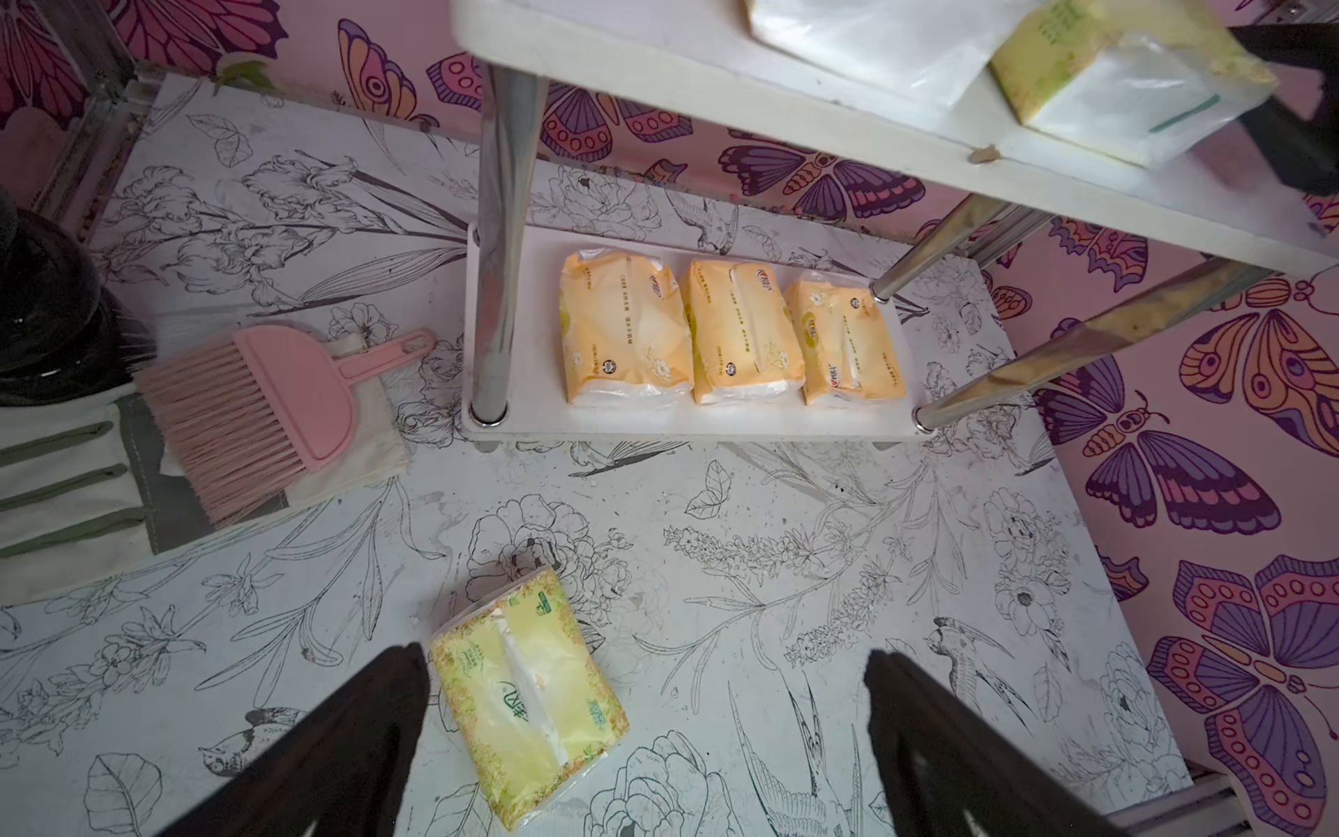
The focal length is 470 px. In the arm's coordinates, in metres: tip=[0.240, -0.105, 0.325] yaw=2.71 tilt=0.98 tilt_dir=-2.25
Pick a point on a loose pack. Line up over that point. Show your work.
Loose pack: at (529, 689)
Spot straight below the gripper: (518, 667)
Offset right in the image ≈ 0.009 m
Offset up in the image ≈ -0.012 m
Image right, in the arm's axes = (cos(yaw), sin(yaw)) = (cos(2.71), sin(2.71)) = (-0.908, 0.418)
Image up, in the arm's axes = (-sin(yaw), cos(yaw)) = (-0.418, -0.908)
Move = offset right × image right + offset up × image up = 0.009 × (-0.908, 0.418) + (-0.012) × (-0.418, -0.908) = (-0.003, 0.015) m
Goal = tip + move = (0.240, -0.105) + (-0.003, 0.015) = (0.237, -0.090) m
Length of the move = √((-0.003)² + 0.015²) = 0.015 m
Lined up to begin with (within 0.02 m)? 0.015 < 0.02, so yes
